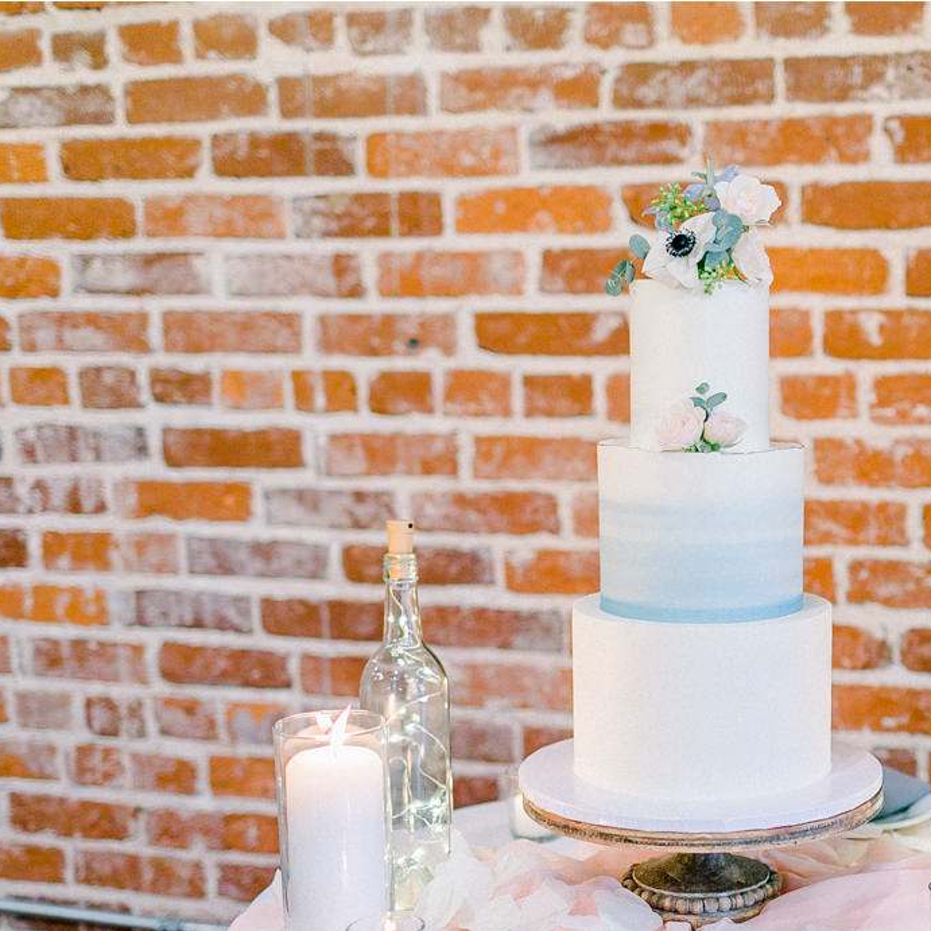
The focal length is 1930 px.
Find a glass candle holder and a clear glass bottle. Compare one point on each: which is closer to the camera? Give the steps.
Glass candle holder: pixel (330, 825), depth ~ 147.8 cm
Clear glass bottle: pixel (410, 726), depth ~ 176.9 cm
Compare the depths: 147.8 < 176.9
Closer: glass candle holder
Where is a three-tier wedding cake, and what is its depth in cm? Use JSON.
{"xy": [703, 535], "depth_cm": 153.3}
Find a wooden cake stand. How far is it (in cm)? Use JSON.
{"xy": [702, 829], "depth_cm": 147.8}
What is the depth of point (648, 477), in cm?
153.6
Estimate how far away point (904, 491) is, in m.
1.94
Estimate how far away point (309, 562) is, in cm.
208.8
